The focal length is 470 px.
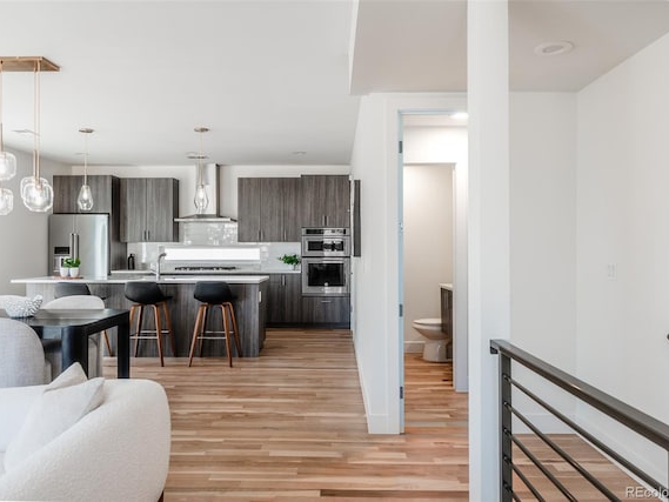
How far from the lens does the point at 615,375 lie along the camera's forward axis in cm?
301

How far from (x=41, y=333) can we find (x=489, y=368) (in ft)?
8.40

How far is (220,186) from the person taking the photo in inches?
313

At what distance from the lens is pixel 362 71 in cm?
297

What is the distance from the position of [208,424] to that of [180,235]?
5073 mm

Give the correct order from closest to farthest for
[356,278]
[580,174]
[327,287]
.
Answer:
[580,174] → [356,278] → [327,287]

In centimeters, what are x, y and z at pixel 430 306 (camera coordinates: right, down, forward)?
(123, 70, 602)

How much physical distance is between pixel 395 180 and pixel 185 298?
10.7ft

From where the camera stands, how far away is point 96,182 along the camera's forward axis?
24.1 feet

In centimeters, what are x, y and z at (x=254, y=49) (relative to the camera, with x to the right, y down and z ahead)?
(-56, -140, 327)

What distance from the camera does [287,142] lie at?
6259mm

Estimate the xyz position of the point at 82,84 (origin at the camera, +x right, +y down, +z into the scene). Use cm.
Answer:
(-210, -139, 388)

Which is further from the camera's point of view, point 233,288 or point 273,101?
point 233,288

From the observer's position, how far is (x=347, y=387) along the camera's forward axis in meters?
4.36

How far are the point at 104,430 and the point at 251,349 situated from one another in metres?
4.09

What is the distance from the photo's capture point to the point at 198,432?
129 inches

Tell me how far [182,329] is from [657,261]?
4686 mm

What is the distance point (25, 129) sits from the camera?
5366 mm

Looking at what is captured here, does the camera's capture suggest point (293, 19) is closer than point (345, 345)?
Yes

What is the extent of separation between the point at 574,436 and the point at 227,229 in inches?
239

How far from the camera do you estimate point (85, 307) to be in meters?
3.67

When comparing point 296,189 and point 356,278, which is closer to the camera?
point 356,278

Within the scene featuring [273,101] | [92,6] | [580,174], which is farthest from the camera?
[273,101]
